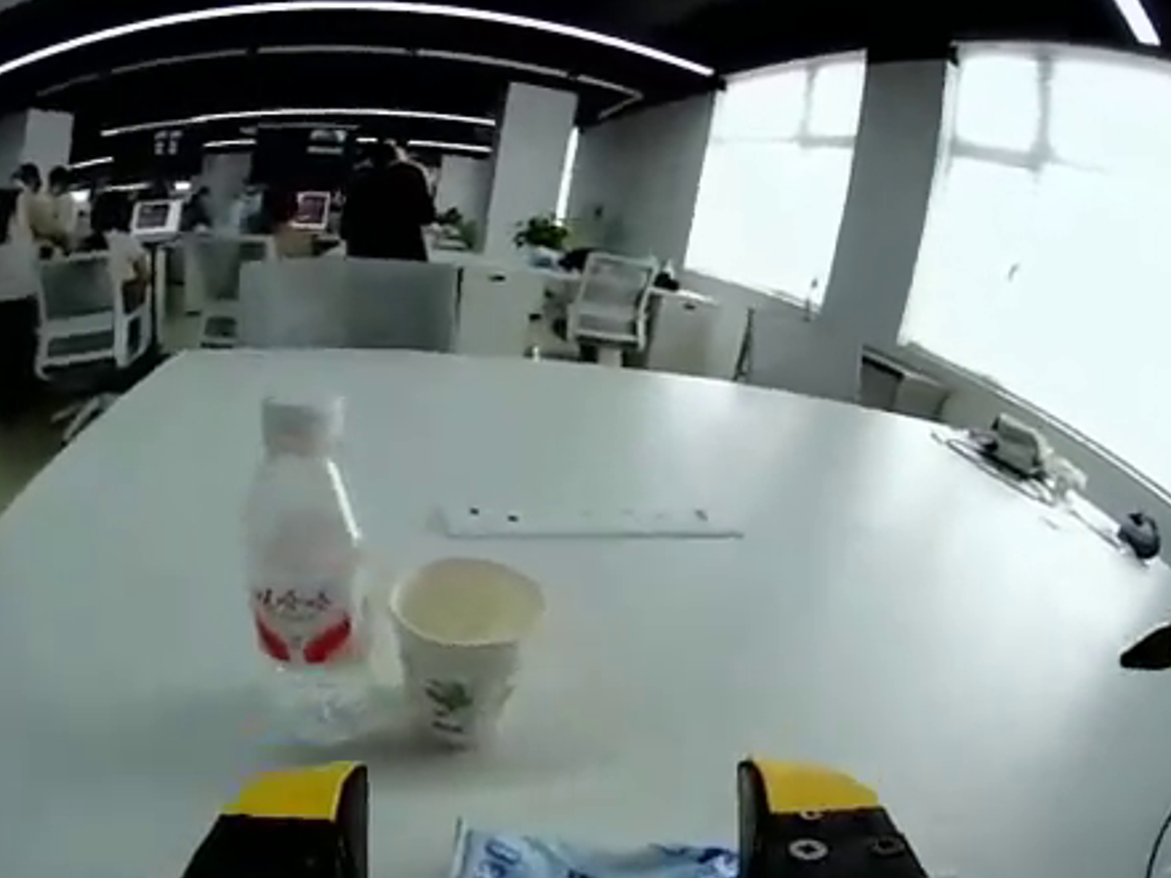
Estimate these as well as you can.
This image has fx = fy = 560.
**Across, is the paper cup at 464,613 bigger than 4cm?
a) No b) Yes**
b

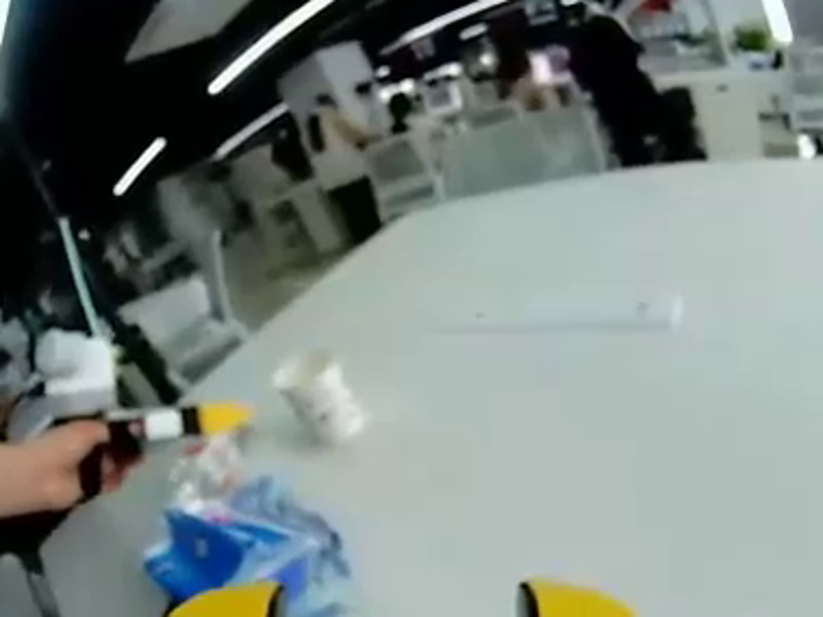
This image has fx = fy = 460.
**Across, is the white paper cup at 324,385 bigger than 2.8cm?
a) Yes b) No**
a

